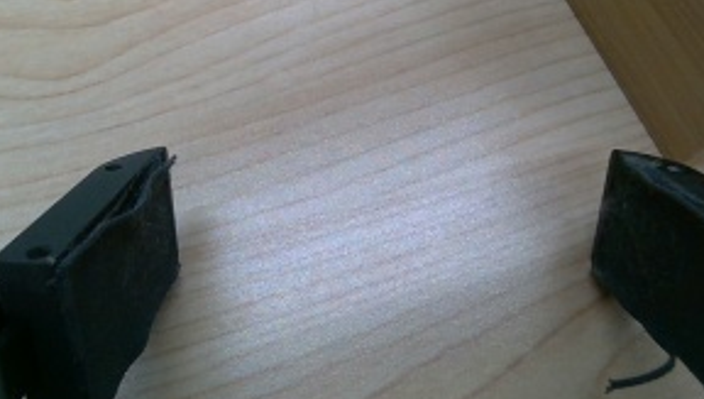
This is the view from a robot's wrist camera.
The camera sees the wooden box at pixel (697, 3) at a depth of 95 millimeters.
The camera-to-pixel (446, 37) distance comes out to 125 millimeters.
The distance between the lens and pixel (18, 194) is 108 millimeters.
